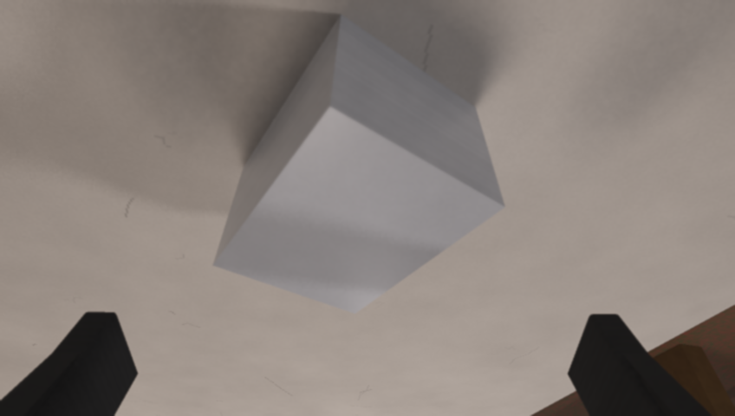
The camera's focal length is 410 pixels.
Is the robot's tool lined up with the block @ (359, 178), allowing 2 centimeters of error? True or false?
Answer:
false
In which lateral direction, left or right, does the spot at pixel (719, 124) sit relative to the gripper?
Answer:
right
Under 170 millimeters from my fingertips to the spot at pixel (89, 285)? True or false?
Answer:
true
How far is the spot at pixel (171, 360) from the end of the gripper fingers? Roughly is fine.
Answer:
18 centimeters
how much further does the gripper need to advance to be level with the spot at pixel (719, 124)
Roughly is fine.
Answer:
4 centimeters
